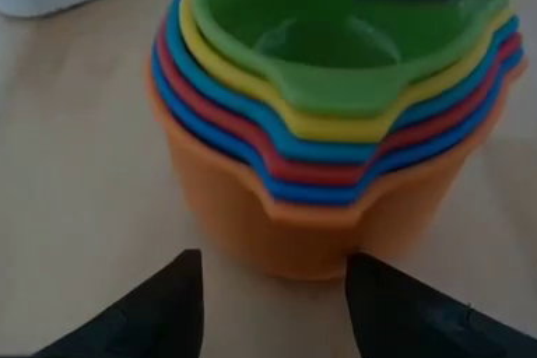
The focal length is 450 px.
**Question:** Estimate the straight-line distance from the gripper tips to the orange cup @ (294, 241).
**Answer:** about 0.9 centimetres

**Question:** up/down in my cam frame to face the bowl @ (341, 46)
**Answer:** up

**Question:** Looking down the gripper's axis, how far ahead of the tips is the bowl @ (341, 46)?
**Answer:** about 2.3 centimetres

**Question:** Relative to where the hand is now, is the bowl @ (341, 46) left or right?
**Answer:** right

